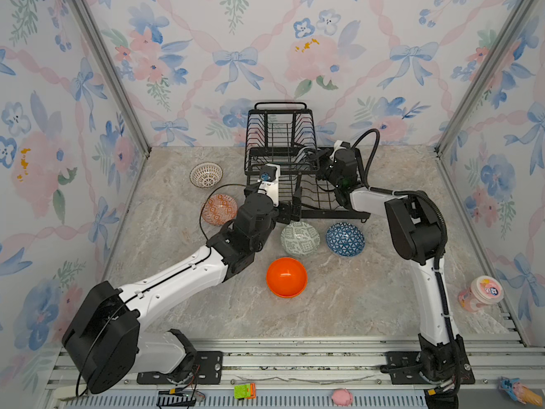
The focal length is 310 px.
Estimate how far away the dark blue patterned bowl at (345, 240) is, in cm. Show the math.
Edges: (325, 240), (365, 240)
True size ≈ 12.0 cm
Size in pixels = 365 - 325 = 40 px
Distance = focal length · true size / size in pixels = 310 · 12.0 / 40 = 93.0 cm
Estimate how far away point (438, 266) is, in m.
0.62
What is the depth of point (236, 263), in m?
0.58
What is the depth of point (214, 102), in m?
1.10
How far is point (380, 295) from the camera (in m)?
0.87
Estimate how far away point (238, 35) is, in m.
0.92
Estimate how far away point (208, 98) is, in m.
1.09
